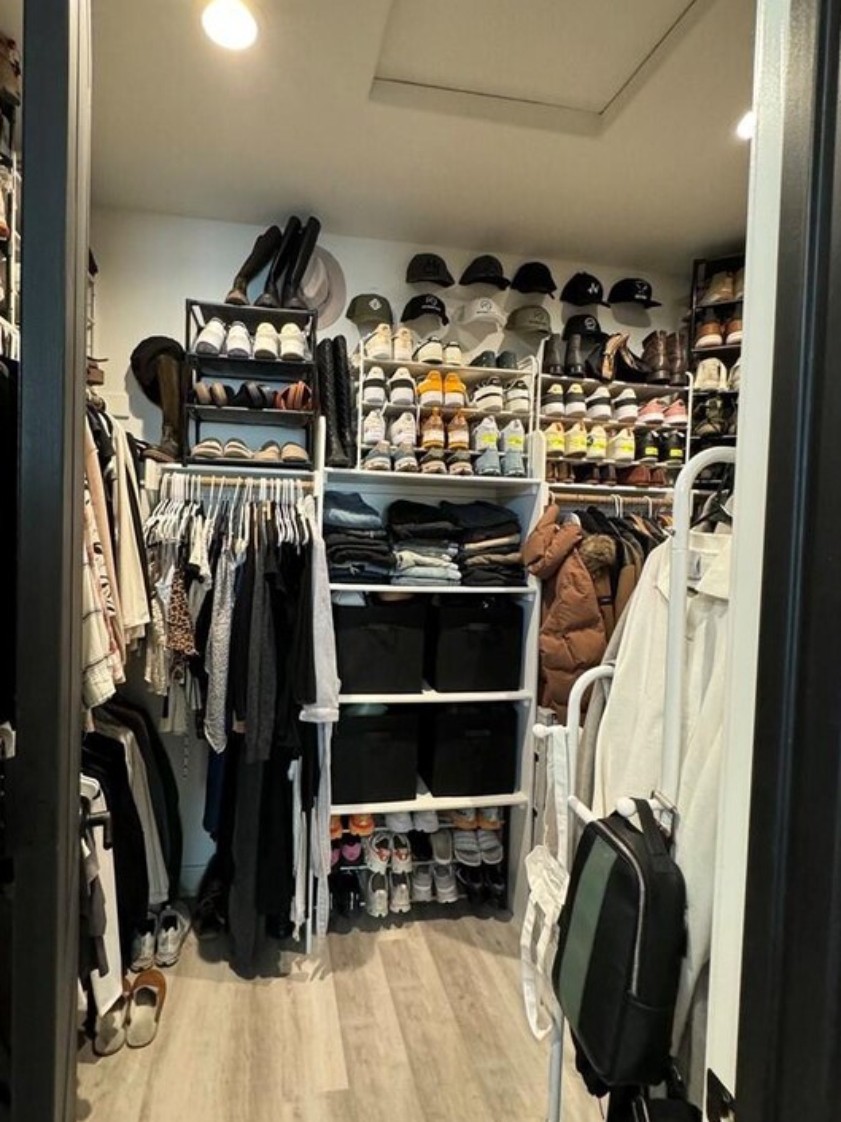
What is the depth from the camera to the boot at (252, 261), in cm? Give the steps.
Edge pixels: (277, 225), (233, 304)
Real size parallel to the image plane: about 32.2 cm
Size in pixels = sqrt((277 - 233)^2 + (304 - 225)^2) = 90 px
Focal length: about 530 px
Distance from the camera = focal length * real size / size in pixels = 530 * 32.2 / 90 = 189.6 cm
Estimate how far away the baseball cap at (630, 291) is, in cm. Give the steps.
Edge pixels: (606, 298), (660, 302)
Real size parallel to the image plane: about 21.9 cm
Size in pixels = sqrt((660 - 606)^2 + (302 - 298)^2) = 54 px
Distance from the camera = focal length * real size / size in pixels = 530 * 21.9 / 54 = 214.9 cm
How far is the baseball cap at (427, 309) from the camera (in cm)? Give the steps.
Edge pixels: (400, 316), (448, 318)
Real size parallel to the image plane: about 17.9 cm
Size in pixels = sqrt((448 - 400)^2 + (318 - 316)^2) = 48 px
Distance from the camera = focal length * real size / size in pixels = 530 * 17.9 / 48 = 197.6 cm
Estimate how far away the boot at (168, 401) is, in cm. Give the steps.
Edge pixels: (169, 354), (171, 459)
Real size parallel to the image plane: about 36.7 cm
Size in pixels = sqrt((171 - 169)^2 + (459 - 354)^2) = 105 px
Distance from the camera = focal length * real size / size in pixels = 530 * 36.7 / 105 = 185.2 cm
